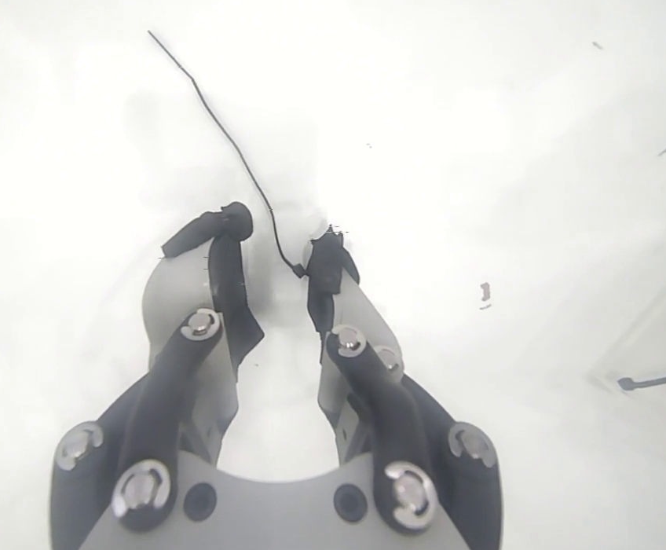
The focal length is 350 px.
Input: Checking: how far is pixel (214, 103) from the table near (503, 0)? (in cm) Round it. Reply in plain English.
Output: The vector from pixel (214, 103) to the table near (503, 0) has a length of 10 cm.
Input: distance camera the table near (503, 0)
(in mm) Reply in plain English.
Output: The estimated depth of the table near (503, 0) from the camera is 113 mm.
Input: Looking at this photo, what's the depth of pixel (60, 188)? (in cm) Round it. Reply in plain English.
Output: In this image, the depth of pixel (60, 188) is roughly 11 cm.
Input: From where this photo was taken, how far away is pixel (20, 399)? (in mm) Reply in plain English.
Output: Pixel (20, 399) sits 141 mm from the camera.
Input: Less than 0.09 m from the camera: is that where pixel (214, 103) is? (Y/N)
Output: N.
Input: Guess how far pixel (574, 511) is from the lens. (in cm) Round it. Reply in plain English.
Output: The z-distance from the camera to pixel (574, 511) is 21 cm.
